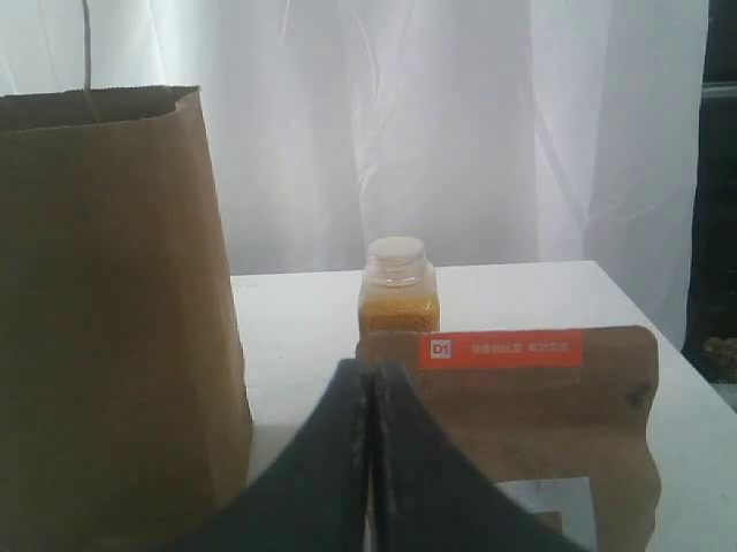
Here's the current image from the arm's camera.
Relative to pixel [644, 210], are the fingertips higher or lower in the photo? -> lower
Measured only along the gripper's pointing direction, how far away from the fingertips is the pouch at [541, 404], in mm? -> ~91 mm
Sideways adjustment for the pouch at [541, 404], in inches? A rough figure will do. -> right 3 in
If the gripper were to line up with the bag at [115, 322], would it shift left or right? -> left
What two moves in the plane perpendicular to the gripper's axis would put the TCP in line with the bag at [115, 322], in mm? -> left 106 mm, down 42 mm
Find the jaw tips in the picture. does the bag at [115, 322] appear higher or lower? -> higher
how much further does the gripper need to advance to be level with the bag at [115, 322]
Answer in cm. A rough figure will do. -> ~12 cm
